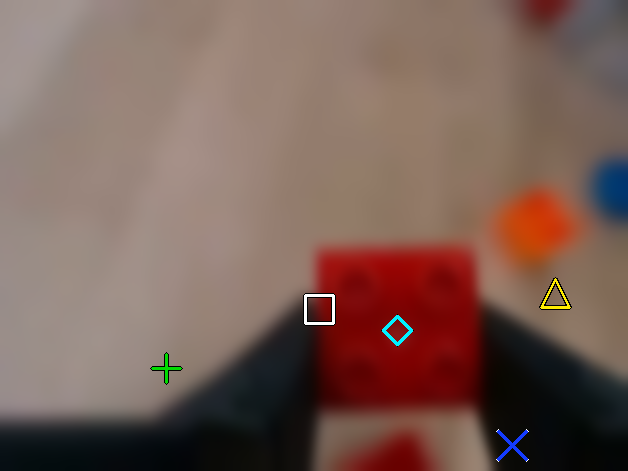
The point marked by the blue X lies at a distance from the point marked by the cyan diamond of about 2.7 centimetres.
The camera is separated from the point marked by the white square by 9.2 centimetres.
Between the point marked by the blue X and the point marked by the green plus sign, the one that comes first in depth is the point marked by the blue X.
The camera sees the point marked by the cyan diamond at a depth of 8.9 centimetres.
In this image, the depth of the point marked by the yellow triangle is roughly 24.9 centimetres.
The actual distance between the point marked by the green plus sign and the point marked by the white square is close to 8.9 centimetres.
